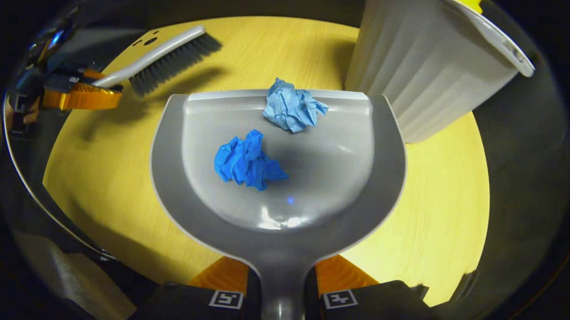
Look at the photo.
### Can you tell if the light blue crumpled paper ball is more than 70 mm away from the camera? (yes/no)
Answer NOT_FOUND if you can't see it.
Yes

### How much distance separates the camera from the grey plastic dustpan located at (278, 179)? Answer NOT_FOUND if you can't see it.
From where the picture was taken, the grey plastic dustpan located at (278, 179) is about 164 mm away.

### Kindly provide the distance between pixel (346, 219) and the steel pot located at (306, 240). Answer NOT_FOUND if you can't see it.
NOT_FOUND

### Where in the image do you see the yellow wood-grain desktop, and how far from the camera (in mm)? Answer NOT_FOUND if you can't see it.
(435, 209), 186 mm

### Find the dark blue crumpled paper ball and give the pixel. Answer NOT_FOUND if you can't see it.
(247, 160)

